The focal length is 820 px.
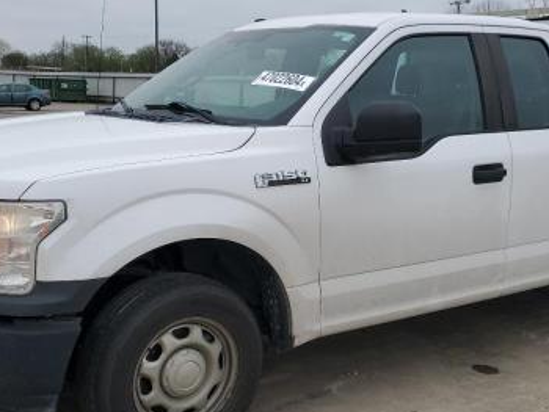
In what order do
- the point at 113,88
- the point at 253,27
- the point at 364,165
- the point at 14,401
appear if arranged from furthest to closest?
the point at 113,88 > the point at 253,27 > the point at 364,165 > the point at 14,401

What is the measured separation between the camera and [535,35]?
15.8 feet

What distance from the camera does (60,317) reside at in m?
3.09

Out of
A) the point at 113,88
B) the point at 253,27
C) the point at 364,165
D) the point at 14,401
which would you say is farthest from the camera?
the point at 113,88

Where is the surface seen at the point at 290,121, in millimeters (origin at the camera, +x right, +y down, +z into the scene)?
(74, -374, 3698)

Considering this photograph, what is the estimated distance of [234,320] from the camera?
348 centimetres

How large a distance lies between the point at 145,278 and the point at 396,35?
1.75 meters

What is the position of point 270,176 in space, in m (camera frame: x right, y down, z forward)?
(-0.02, -0.13, 3.53)

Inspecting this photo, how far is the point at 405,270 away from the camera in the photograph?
405 centimetres

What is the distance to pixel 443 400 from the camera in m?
4.25

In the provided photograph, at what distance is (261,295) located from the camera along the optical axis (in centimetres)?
384

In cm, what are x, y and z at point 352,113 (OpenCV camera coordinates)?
(36, -43, 385)

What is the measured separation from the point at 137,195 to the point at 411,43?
5.73ft

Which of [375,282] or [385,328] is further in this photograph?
[385,328]

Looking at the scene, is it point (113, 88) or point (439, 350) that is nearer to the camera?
point (439, 350)

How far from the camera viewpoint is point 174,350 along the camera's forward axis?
3377mm

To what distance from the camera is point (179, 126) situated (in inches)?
147

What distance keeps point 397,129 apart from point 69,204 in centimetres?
145

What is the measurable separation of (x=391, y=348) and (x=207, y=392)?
1.83 meters

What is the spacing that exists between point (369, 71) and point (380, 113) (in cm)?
42

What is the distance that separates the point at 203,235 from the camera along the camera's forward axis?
3.34 meters

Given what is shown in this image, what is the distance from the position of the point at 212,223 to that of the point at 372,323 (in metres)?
1.13

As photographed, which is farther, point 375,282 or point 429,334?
point 429,334
